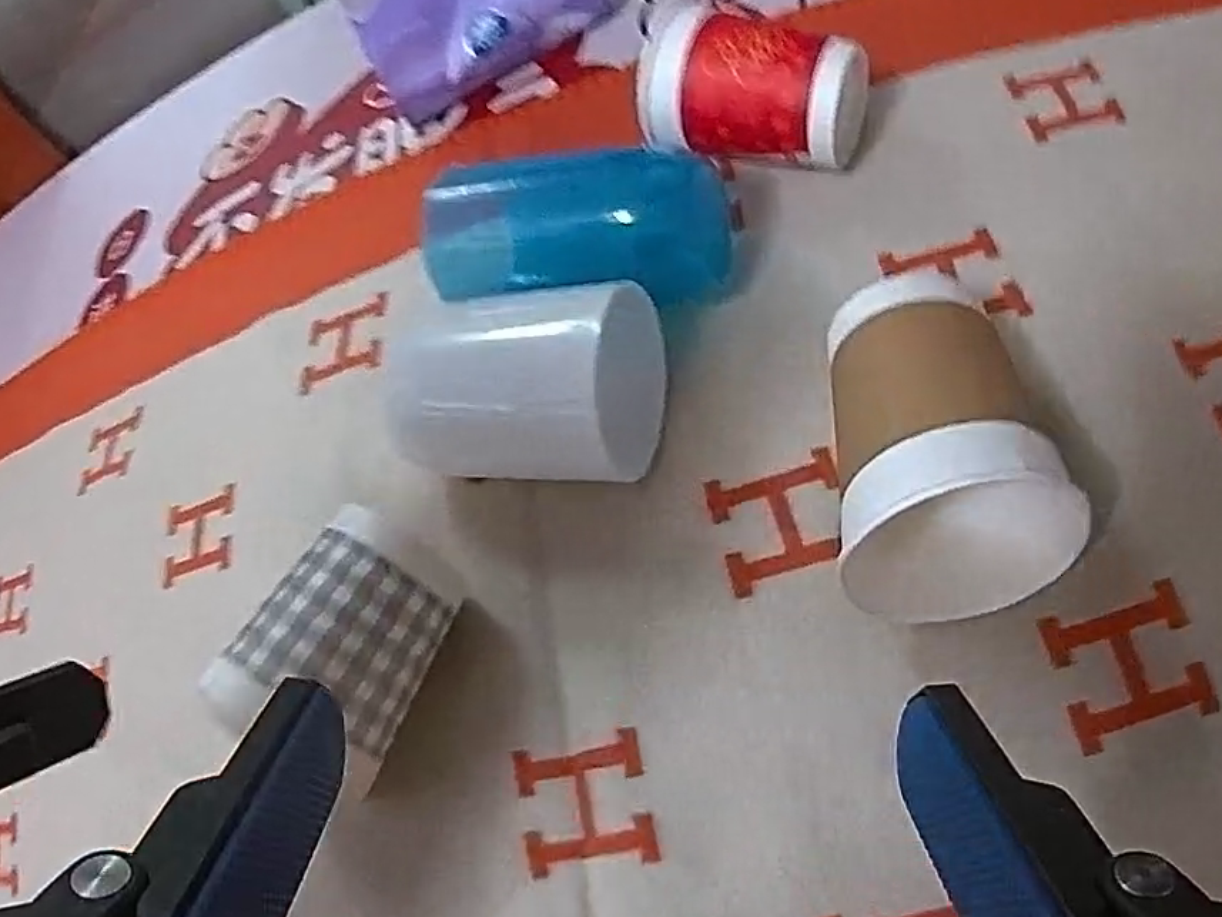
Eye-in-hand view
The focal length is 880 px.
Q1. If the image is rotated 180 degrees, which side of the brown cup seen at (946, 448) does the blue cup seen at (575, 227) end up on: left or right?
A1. Right.

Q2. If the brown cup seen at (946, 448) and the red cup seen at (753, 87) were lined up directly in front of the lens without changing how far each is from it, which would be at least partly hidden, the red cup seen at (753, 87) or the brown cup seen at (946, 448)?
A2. The red cup.

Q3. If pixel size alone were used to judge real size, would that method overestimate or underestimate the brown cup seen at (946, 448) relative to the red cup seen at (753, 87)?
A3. Overestimate.

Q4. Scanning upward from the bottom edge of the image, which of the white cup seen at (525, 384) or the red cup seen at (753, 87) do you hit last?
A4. The red cup.

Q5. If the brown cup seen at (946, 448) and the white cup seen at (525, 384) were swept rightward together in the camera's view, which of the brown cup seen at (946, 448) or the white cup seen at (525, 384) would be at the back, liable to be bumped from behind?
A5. The white cup.

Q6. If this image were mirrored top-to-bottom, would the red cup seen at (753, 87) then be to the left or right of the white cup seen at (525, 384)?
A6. Right.

